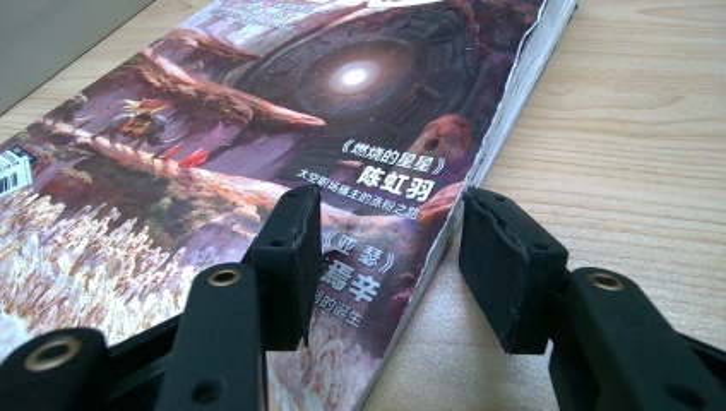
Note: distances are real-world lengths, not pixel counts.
the spot at <309, 194> to the spot at <261, 166> straight line: 49 millimetres.
distance from camera to the spot at <362, 24>: 173 millimetres.
the spot at <365, 240> range from camera: 98 millimetres.
farthest of the spot at <646, 72> and the spot at <309, 194>: The spot at <646, 72>.
